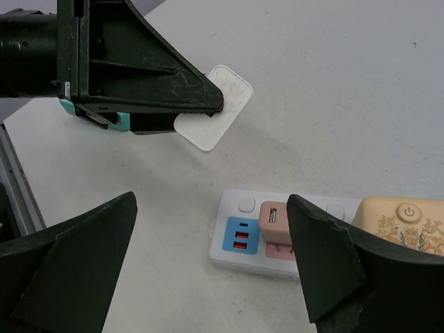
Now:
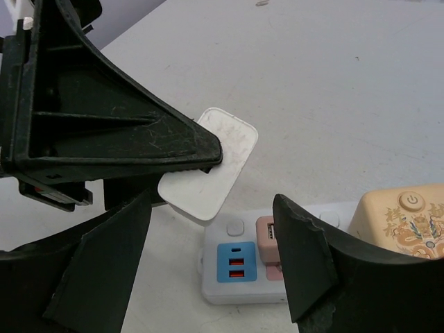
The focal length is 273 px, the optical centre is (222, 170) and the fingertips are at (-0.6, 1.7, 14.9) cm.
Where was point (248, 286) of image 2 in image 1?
[248, 258]
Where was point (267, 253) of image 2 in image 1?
[267, 234]
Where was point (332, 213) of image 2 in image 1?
[339, 206]
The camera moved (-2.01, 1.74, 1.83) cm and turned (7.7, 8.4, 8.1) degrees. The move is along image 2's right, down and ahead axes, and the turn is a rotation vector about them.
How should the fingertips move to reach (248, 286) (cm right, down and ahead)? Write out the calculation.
Match in image 1: (248, 258)
Lens distortion: small
Without the rotation = (248, 258) rotated by (-7.7, -8.4, -8.1) degrees = (224, 298)
Shift in x = 224 - 248 = -24 px
Pixels from centre = 224 - 222 = 2 px
Depth = (focal length × move right - pixels from centre × move ahead) / shift = (273 × (-2.01) - 2 × 1.83) / (-24) = (-548.73 - 3.66) / (-24) = -552.39 / (-24) = 23.0 cm
Right of the camera = (x - centre x) × depth / focal length = (248 - 222) × 23.0 / 273 = 2.2 cm
Down from the camera = (y - centre y) × depth / focal length = (286 - 170) × 23.0 / 273 = 9.8 cm
From the fingertips = (right, down, depth) - fingertips = (2.2, 9.8, 23.0) - (-0.6, 1.7, 14.9) = (2.8, 8.1, 8.1) cm
Between the fingers? no
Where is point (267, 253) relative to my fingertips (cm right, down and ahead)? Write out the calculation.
Match in image 1: (267, 234)
Lens distortion: small
Without the rotation = (267, 234) rotated by (-7.7, -8.4, -8.1) degrees = (239, 268)
Shift in x = 239 - 267 = -28 px
Pixels from centre = 239 - 222 = 17 px
Depth = (focal length × move right - pixels from centre × move ahead) / shift = (273 × (-2.01) - 17 × 1.83) / (-28) = (-548.73 - 31.11) / (-28) = -579.84 / (-28) = 20.7 cm
Right of the camera = (x - centre x) × depth / focal length = (267 - 222) × 20.7 / 273 = 3.4 cm
Down from the camera = (y - centre y) × depth / focal length = (253 - 170) × 20.7 / 273 = 6.3 cm
From the fingertips = (right, down, depth) - fingertips = (3.4, 6.3, 20.7) - (-0.6, 1.7, 14.9) = (4.0, 4.6, 5.8) cm
Between the fingers? no
